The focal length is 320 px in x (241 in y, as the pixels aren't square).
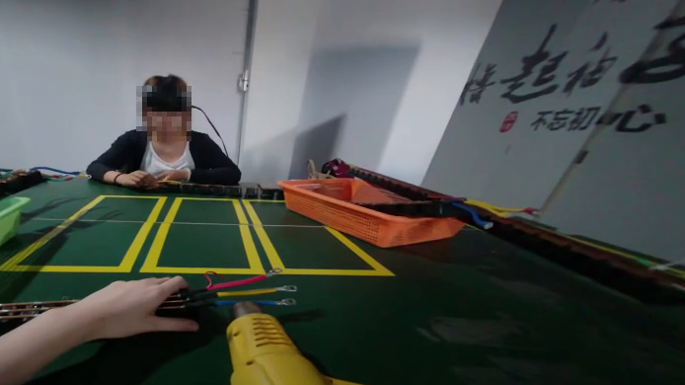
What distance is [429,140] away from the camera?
4154 millimetres

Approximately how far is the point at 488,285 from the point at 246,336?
0.454 meters

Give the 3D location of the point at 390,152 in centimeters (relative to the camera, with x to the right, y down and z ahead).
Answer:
(42.7, -53.2, 383.7)

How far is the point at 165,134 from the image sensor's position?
3.795 ft

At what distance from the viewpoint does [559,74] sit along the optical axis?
152.0cm

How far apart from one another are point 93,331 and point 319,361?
21.8 centimetres

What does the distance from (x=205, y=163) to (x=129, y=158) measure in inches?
12.65

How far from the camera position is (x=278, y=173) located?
269.6 centimetres

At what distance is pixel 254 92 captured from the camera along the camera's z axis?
8.446 ft

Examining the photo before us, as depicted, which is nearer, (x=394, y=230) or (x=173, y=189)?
(x=394, y=230)

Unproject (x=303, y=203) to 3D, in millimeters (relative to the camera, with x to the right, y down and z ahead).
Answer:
(-96, 33, 818)

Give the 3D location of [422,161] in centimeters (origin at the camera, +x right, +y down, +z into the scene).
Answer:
(79.9, -44.5, 427.9)

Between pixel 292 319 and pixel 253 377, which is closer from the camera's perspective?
pixel 253 377

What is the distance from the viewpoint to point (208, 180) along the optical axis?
3.973 ft

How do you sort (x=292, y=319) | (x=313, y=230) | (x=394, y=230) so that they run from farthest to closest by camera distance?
(x=313, y=230) > (x=394, y=230) > (x=292, y=319)

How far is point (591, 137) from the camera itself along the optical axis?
125.0 cm

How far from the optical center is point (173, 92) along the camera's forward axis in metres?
1.140

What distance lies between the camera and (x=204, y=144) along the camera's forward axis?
122.7cm

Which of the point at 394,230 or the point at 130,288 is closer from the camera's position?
the point at 130,288

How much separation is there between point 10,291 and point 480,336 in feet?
1.890

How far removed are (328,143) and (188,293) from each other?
3026mm

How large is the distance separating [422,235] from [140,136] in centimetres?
110.5

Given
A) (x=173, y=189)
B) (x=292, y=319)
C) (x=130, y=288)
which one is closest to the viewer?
(x=130, y=288)
